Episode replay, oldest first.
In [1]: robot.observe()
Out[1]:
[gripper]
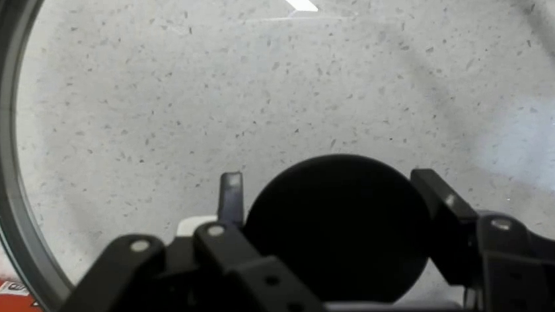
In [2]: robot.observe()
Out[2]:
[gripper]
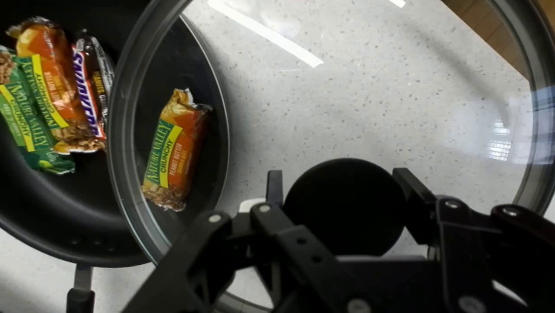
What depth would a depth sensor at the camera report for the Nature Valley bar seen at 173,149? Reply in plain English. Close to 0.295 m.
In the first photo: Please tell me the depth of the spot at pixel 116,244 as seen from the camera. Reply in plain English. Close to 0.116 m.
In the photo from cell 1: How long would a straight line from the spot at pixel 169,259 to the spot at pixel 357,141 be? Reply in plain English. Around 0.176 m, point to point.
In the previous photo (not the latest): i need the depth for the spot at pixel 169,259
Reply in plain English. That's 0.118 m.
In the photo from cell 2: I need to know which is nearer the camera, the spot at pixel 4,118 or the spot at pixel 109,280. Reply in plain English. The closer one is the spot at pixel 4,118.
